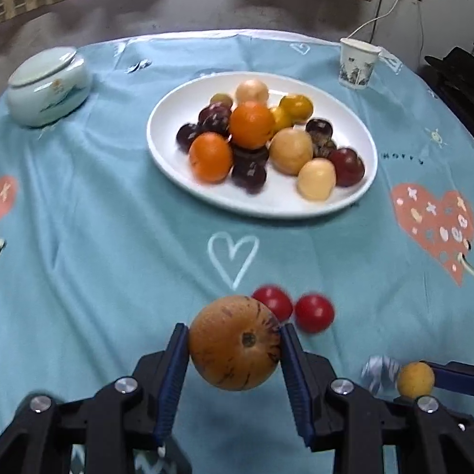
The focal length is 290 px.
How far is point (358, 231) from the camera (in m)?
0.271
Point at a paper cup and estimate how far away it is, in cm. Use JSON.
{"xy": [358, 57], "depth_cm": 36.7}
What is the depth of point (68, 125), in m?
0.318
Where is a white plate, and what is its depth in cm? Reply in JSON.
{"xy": [279, 199], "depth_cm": 27.4}
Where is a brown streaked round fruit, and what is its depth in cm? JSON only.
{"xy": [234, 339], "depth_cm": 11.0}
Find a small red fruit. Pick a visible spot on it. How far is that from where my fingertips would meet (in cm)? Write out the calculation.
Where the fingertips would meet: at (232, 332), depth ≈ 13.1 cm
Small red fruit: at (313, 311), depth ≈ 20.8 cm
Forward = object depth - fingertip depth = 20.8 - 13.1 = 7.7 cm
Right of the fingertips ≈ 6.0 cm
Down from the fingertips ≈ 0.6 cm
Straight-line distance = √(forward² + right² + down²) = √(7.7² + 6.0² + 0.6²) = 9.8 cm
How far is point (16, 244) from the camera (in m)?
0.231
